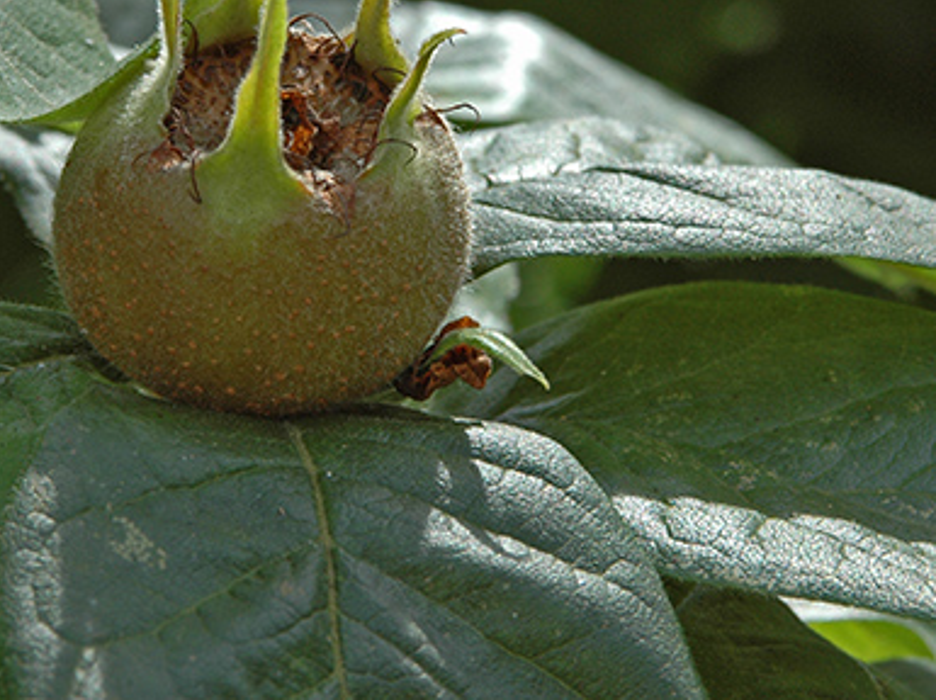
I'd like the distance from the camera to the green fruit.
15.8cm.

Give me the range from the camera to the dried brown calyx center.
16.8cm.

For this image, determine the depth of the pointed sepal at 258,117.
15.5cm.

the depth at point 759,443?
17.7cm.

Find the real distance, not the image one, between the green fruit at 263,193 and the pointed sepal at 258,117.
0.6cm.

how far is the dried brown calyx center at 307,108 from point 200,47 in real life
1.0cm.

